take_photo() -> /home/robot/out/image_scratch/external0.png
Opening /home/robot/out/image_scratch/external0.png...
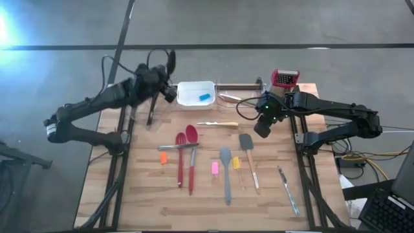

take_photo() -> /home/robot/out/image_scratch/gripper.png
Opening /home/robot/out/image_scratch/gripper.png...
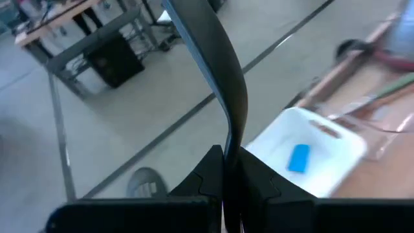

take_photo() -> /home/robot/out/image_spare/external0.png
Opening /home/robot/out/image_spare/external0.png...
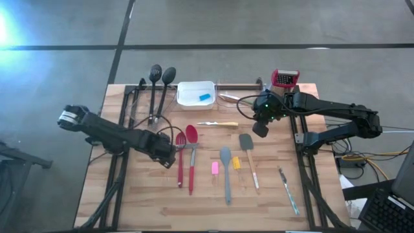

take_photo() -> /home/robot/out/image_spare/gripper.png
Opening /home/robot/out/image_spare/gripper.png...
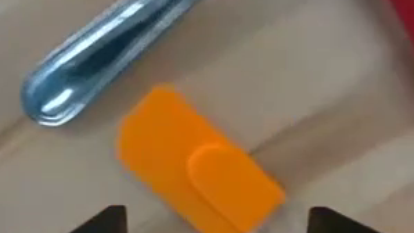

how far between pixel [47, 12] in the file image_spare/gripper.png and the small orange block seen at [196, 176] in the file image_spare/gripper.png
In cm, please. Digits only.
7
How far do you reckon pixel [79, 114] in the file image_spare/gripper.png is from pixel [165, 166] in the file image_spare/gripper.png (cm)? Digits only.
3
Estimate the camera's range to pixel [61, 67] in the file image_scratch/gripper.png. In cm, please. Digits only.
227
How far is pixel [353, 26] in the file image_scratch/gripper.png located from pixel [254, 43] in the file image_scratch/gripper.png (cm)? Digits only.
92
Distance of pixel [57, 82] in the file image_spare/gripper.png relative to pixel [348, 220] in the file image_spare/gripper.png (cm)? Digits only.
10
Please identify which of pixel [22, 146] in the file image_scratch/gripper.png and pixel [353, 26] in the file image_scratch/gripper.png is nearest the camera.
pixel [353, 26] in the file image_scratch/gripper.png
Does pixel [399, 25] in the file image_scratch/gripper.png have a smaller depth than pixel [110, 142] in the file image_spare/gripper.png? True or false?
false
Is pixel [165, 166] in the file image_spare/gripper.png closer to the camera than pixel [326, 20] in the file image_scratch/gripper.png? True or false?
true
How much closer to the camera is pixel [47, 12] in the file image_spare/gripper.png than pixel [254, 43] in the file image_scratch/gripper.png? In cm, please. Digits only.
209
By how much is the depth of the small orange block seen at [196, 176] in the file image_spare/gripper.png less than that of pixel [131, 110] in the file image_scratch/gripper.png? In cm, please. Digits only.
200
